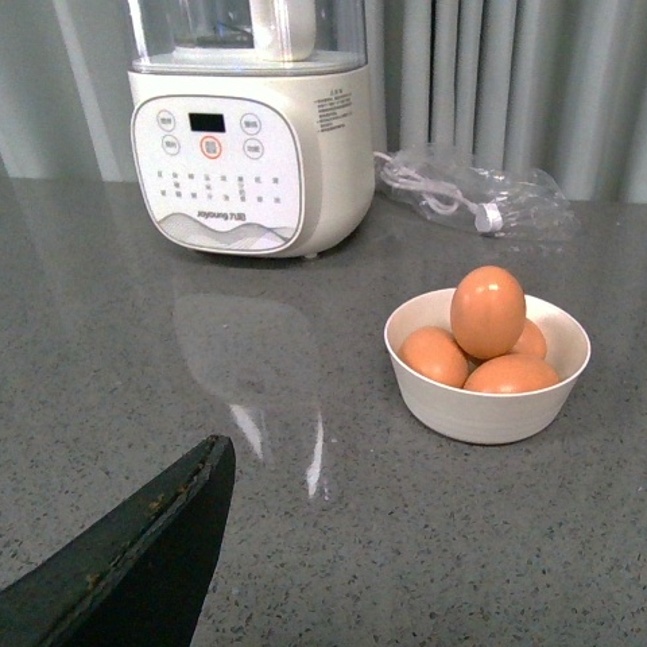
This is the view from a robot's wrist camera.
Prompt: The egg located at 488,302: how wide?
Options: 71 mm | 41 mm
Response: 41 mm

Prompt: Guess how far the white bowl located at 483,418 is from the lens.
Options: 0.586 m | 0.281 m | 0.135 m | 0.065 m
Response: 0.281 m

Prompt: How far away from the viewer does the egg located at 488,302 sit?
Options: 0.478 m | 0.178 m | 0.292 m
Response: 0.292 m

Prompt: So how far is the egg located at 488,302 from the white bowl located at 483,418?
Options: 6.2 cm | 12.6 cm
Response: 6.2 cm

